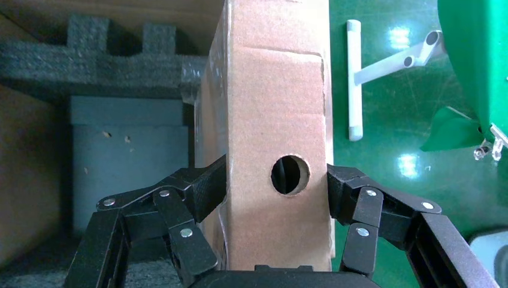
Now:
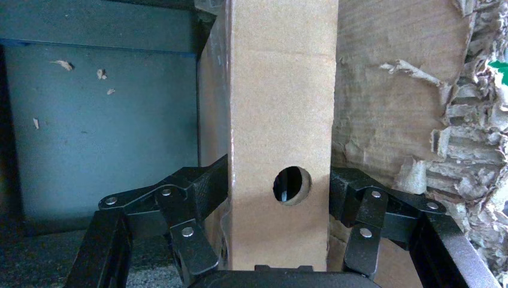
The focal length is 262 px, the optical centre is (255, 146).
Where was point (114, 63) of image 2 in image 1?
[135, 132]
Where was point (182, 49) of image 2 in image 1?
[177, 123]
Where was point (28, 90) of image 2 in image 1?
[83, 150]
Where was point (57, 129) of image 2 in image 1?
[98, 174]
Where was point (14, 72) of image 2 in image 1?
[77, 140]
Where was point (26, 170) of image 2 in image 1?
[77, 200]
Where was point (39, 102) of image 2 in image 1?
[89, 157]
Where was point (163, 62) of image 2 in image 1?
[166, 130]
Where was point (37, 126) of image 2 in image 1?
[86, 173]
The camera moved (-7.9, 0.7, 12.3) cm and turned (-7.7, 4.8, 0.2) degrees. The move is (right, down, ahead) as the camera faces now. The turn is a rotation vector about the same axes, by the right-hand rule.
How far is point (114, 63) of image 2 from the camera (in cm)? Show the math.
Match in image 1: (135, 132)
Lens distortion: small
Without the rotation = (135, 132) rotated by (7.7, -4.8, -0.2) degrees = (105, 95)
Shift in y = 95 - 63 = 32 px
Pixels from centre = 95 - 146 = -51 px
Depth = (focal length * move down - pixels from centre * move ahead) / shift = (262 * 0.7 - (-51) * 12.3) / 32 = (183.4 - (-627.3)) / 32 = 810.7 / 32 = 25.3 cm
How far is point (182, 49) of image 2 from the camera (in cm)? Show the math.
Match in image 1: (177, 123)
Lens distortion: small
Without the rotation = (177, 123) rotated by (7.7, -4.8, -0.2) degrees = (150, 86)
Shift in y = 86 - 49 = 37 px
Pixels from centre = 86 - 146 = -60 px
Depth = (focal length * move down - pixels from centre * move ahead) / shift = (262 * 0.7 - (-60) * 12.3) / 37 = (183.4 - (-738)) / 37 = 921.4 / 37 = 24.9 cm
